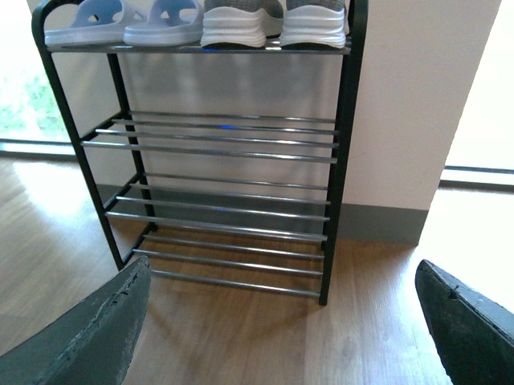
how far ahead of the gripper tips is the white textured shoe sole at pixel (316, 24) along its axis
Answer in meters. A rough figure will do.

0.39 meters.

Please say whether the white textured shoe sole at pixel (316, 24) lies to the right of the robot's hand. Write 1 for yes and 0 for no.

1

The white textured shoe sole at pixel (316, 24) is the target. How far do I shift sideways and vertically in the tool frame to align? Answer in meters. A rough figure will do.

0.07 meters right; 0.06 meters up.

